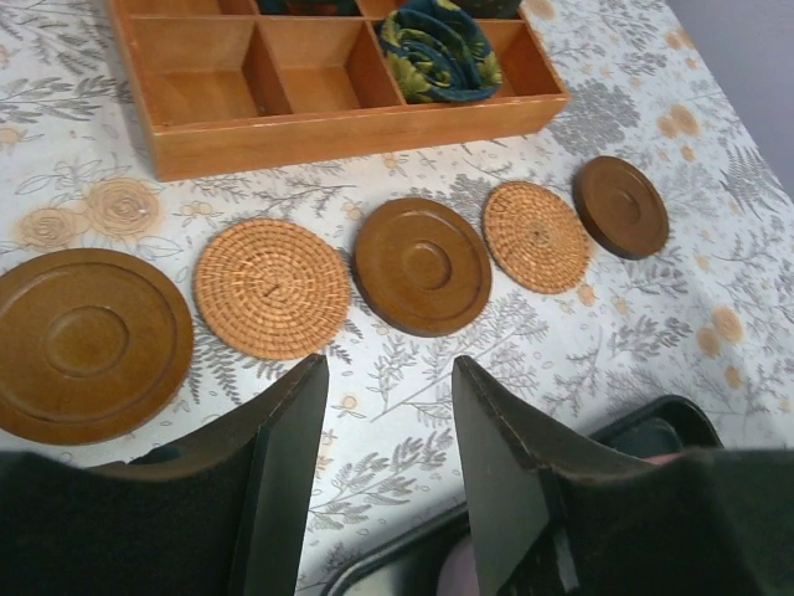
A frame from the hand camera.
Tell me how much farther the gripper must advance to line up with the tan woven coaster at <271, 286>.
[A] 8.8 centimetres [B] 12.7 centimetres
B
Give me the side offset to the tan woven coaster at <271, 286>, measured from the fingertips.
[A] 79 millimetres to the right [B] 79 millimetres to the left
B
